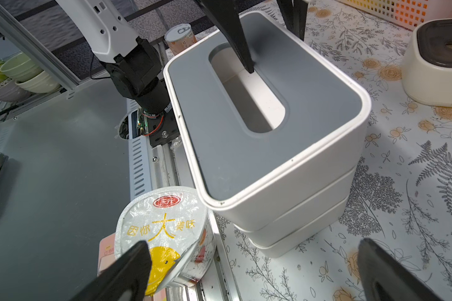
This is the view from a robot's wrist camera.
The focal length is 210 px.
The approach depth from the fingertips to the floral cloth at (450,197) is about 13 cm.
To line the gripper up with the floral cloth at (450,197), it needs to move 24 cm to the right.
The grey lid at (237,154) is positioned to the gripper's left.
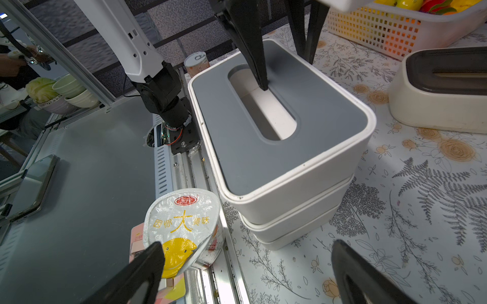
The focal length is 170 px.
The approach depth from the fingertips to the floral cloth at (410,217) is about 11 cm.
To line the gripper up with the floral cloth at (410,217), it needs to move 22 cm to the right.
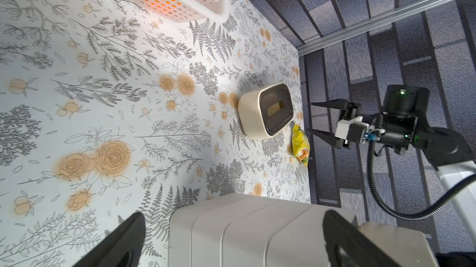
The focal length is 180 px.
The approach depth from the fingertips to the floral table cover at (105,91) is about 18 cm.
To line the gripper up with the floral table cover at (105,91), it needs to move 18 cm to the left.
